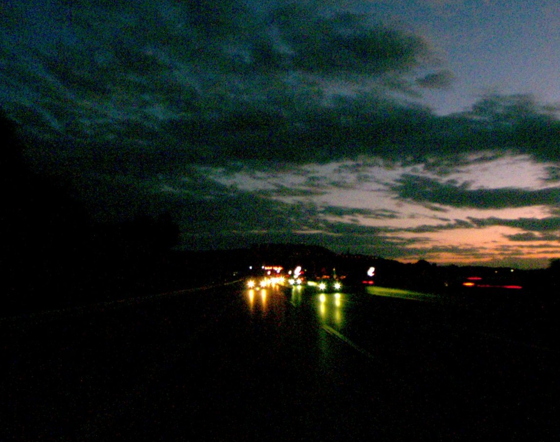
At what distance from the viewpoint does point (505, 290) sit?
22.0m

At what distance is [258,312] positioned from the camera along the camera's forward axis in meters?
21.7

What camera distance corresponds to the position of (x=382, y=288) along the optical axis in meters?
38.2

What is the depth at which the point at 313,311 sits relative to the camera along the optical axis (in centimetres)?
2177
